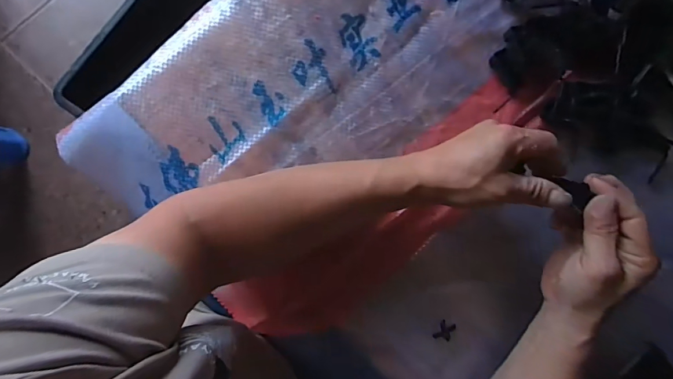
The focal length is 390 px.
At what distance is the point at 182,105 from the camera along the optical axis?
37.2 cm

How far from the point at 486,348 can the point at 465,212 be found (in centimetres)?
14.7

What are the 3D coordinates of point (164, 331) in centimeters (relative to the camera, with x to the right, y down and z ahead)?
(-10.2, 8.4, 23.4)

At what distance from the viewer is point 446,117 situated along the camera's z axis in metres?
0.42

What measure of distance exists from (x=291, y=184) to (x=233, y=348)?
0.13m

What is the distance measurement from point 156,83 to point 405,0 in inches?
10.21

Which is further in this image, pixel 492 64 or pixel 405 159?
pixel 492 64

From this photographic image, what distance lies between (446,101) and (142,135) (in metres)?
0.30

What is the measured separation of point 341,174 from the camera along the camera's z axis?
329 mm

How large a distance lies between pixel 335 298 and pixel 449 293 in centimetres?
12.5

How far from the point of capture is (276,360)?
432 millimetres

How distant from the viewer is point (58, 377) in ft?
0.49

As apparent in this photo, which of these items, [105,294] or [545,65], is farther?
[545,65]

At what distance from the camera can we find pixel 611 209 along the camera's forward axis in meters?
0.33

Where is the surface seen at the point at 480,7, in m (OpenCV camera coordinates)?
(0.153, -0.194, 0.418)

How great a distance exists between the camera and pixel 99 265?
0.23 meters

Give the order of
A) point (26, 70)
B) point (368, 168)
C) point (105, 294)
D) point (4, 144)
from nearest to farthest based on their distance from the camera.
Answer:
point (105, 294) < point (368, 168) < point (4, 144) < point (26, 70)

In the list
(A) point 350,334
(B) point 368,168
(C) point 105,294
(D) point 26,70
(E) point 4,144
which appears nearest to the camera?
(C) point 105,294

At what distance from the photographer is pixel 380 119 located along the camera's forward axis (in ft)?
1.31

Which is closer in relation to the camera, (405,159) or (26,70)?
(405,159)

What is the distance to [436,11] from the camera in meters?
0.41

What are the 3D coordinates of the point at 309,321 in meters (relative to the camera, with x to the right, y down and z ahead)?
(-0.028, 0.138, 0.410)

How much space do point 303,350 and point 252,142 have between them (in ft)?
0.76
